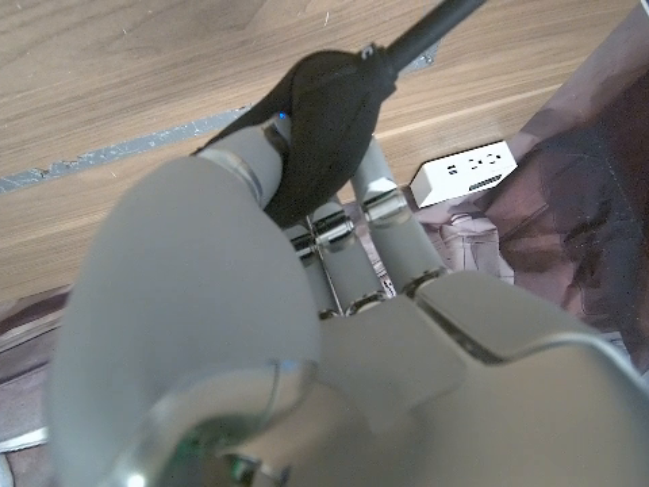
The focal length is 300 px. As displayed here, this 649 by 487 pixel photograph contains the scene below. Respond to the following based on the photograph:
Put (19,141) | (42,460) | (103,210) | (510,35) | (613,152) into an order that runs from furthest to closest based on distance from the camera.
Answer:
(613,152)
(42,460)
(103,210)
(510,35)
(19,141)

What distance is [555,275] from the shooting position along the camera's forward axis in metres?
0.53

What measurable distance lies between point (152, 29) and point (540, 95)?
1.495 feet

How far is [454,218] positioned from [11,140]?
57.5 cm

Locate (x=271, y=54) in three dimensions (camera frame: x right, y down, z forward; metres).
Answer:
(-0.043, -0.137, 0.240)

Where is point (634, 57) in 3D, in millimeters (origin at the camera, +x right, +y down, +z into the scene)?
(496, -274, 539)

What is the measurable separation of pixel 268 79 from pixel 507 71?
26.8cm

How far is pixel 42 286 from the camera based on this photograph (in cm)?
47.5

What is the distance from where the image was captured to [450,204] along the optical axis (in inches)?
21.72

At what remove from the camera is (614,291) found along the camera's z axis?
51.8 cm

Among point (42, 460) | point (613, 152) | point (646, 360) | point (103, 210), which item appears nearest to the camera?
point (103, 210)

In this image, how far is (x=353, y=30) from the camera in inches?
9.63

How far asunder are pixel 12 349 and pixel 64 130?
16.60 inches

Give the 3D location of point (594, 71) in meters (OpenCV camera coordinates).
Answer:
(0.459, -0.271, 0.567)

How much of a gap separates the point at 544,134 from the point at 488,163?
151 millimetres

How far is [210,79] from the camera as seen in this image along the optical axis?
0.789 ft

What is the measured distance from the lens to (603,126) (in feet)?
1.84

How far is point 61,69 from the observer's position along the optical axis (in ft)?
0.64

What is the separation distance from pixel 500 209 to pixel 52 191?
0.67 metres

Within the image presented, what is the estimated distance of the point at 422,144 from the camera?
44.4cm

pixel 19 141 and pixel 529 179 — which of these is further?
pixel 529 179

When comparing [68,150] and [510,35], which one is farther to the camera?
[510,35]

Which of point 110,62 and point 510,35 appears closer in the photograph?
point 110,62
